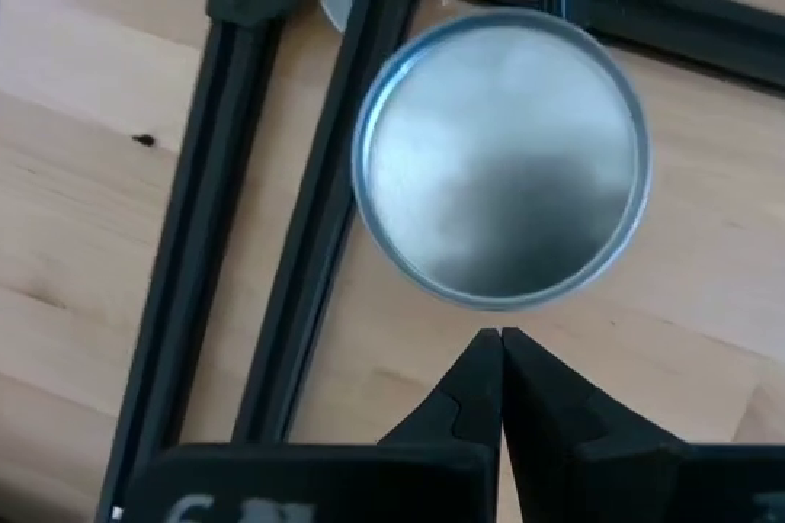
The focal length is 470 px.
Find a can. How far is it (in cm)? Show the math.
Position in the image: (502, 143)
Edge pixels: (361, 213), (640, 108)
Apparent size = sqrt((640 - 361)**2 + (213 - 108)**2) = 298 px
Physical size ~ 6.9 cm
Distance from the camera = focal length * physical size / apparent size = 470 * 6.9 / 298 = 10.9 cm
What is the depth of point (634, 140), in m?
0.107
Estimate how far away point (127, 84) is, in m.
0.218
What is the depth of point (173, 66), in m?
0.214
